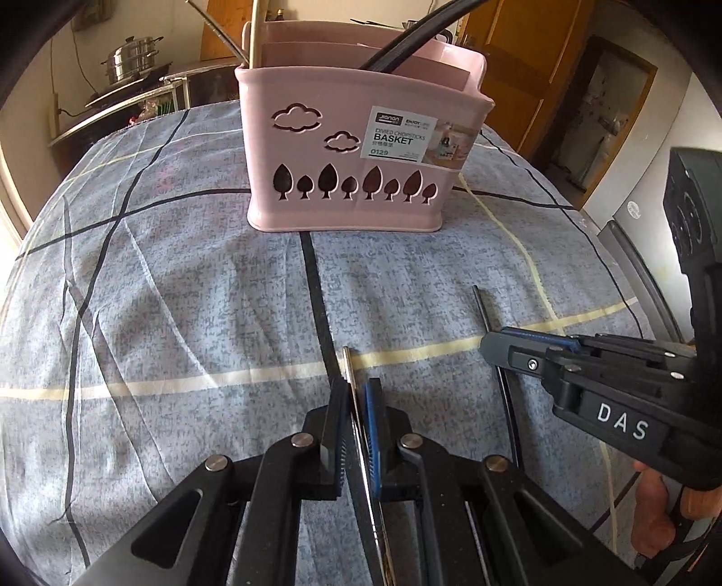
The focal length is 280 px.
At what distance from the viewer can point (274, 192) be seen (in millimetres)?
155

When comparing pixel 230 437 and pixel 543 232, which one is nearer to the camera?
pixel 230 437

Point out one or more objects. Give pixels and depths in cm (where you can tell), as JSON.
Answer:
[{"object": "thin silvery utensil handle", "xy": [351, 383]}, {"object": "checked cloth", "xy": [181, 293], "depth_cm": 13.5}, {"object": "pink basket", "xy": [361, 149], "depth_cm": 13.8}]

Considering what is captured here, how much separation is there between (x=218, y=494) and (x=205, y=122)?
0.414 m

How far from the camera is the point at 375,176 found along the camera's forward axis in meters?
0.156

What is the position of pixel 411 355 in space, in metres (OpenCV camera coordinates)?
(0.028, 0.021, 0.140)

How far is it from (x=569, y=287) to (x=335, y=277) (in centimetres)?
20.4

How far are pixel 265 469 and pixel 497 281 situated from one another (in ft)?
0.597

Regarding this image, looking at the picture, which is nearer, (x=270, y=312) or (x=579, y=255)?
(x=270, y=312)

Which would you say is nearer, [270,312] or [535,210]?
[270,312]

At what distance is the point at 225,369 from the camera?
0.120m

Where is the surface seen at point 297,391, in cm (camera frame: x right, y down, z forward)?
(-2.8, 3.5, 12.2)

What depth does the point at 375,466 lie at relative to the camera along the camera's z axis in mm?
73

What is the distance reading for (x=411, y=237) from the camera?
0.187 meters

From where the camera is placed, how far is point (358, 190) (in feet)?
0.539

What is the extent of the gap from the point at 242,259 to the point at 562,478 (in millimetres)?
237

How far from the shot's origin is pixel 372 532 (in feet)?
0.305

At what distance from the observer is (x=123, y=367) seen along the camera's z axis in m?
0.107
